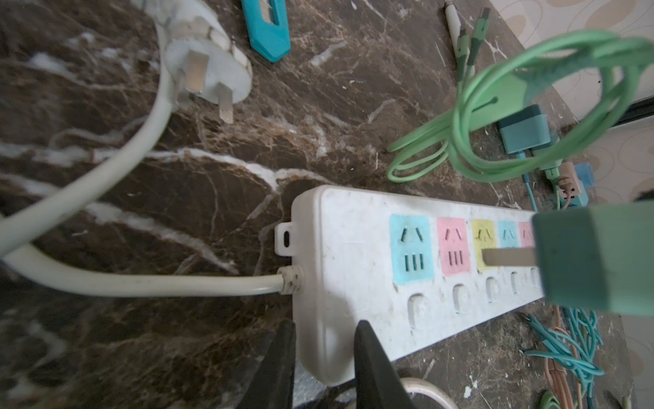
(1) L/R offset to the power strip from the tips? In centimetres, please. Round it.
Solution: Right by 3 centimetres.
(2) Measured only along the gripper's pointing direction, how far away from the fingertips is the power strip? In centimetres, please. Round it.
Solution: 3 centimetres.
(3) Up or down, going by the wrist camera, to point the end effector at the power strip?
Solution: Up.
